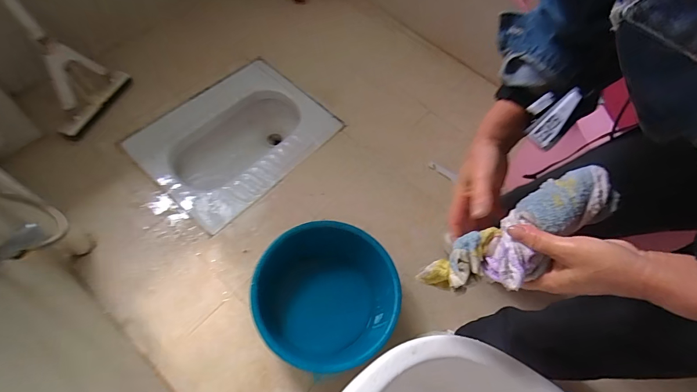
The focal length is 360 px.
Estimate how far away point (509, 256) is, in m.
0.361
